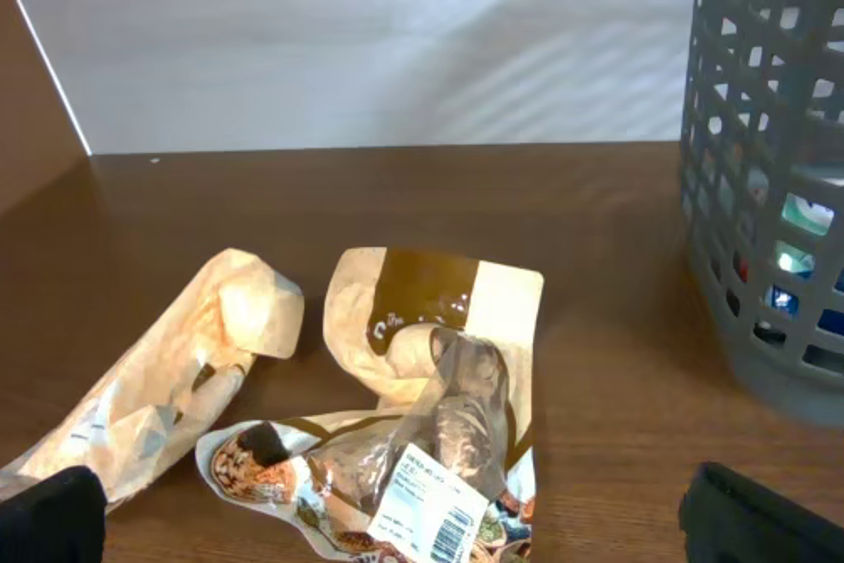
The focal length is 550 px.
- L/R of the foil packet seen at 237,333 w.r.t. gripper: left
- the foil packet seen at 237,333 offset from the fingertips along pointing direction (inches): 8.6
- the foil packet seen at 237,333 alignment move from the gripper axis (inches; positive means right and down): -4.2, 3.6
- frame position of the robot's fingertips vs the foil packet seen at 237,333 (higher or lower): lower
